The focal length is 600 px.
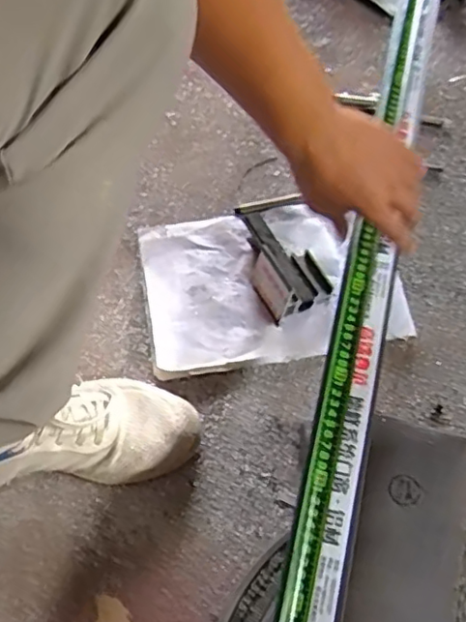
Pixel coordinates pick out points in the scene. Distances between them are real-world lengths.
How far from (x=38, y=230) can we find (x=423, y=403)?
0.458 m

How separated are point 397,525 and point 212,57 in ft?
1.305

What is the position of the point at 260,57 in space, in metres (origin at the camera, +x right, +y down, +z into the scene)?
(0.022, -0.184, 0.473)

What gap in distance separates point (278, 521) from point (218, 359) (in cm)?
18.5

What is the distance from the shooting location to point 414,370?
0.653 metres

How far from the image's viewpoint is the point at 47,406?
0.487 meters

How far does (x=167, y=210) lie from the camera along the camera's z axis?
790 millimetres

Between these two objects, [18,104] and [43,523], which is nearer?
[18,104]

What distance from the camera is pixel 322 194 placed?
0.552m

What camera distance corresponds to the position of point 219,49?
1.528ft

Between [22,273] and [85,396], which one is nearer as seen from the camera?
[22,273]

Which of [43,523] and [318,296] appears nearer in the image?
[43,523]

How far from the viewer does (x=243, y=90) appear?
1.563 ft

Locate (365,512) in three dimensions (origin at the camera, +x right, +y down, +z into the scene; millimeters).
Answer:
(116, 176, 504)

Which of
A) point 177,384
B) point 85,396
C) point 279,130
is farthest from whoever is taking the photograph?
point 177,384

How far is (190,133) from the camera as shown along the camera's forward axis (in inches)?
33.99

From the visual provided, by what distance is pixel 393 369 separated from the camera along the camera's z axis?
656 mm

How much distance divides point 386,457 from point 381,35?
688 mm

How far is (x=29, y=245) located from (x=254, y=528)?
368 mm

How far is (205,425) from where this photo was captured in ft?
2.076

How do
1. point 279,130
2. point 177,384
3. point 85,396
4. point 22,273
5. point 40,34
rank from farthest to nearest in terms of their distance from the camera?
point 177,384 > point 85,396 > point 279,130 > point 22,273 > point 40,34

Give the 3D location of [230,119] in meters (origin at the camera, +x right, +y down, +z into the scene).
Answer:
(-0.001, -0.260, 0.879)

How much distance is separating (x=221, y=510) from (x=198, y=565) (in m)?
0.057
